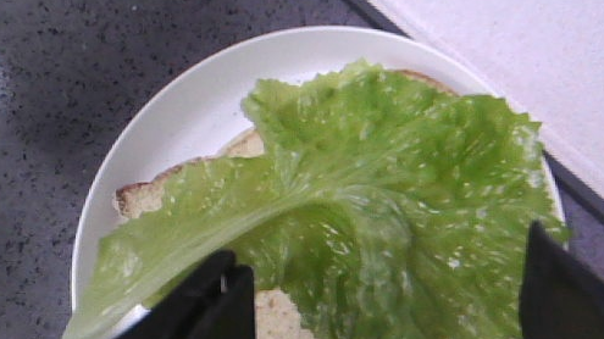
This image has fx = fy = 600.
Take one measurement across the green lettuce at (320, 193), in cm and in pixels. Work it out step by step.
Real size ≈ 10.0 cm
Edges: (308, 327), (332, 73)
Size in pixels = sqrt((332 - 308)^2 + (327 - 73)^2) = 255 px
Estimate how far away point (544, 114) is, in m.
0.264
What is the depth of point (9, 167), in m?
0.261
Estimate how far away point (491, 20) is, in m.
0.284
